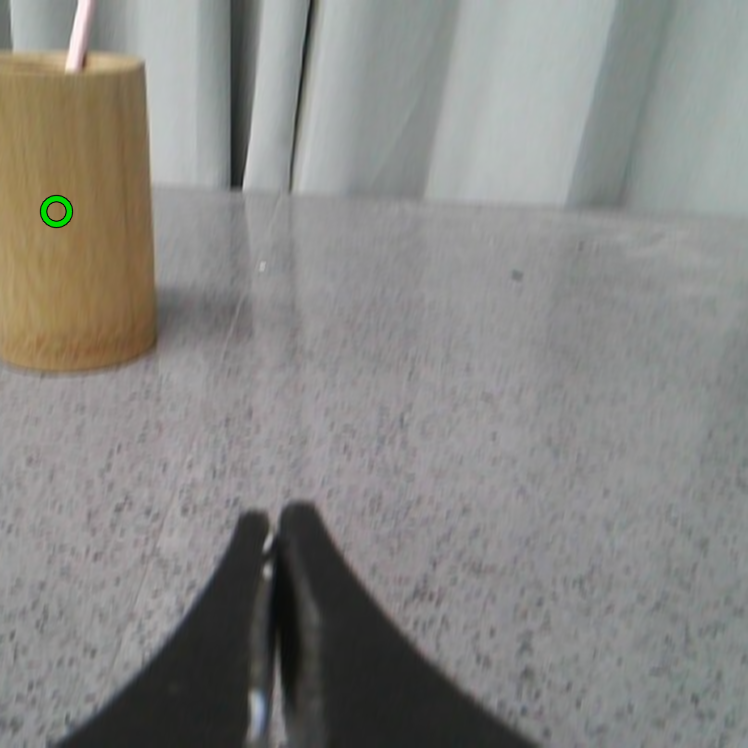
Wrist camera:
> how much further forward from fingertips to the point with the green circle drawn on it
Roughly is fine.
209 millimeters ahead.
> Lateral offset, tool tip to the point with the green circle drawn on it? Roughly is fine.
90 millimeters left, roughly.
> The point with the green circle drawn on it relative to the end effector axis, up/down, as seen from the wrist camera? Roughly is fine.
Shift 17 millimeters up to line up.
